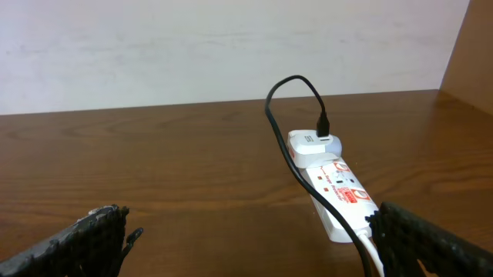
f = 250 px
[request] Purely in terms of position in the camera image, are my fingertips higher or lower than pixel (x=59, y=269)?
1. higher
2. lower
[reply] 1.
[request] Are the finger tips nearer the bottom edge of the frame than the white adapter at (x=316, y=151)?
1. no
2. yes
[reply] 2.
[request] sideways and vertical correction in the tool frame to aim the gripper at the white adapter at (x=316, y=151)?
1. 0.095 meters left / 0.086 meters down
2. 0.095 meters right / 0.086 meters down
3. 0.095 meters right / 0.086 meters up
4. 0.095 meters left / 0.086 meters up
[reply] 2.
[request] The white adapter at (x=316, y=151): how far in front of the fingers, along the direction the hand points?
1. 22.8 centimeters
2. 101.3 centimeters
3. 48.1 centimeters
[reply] 1.
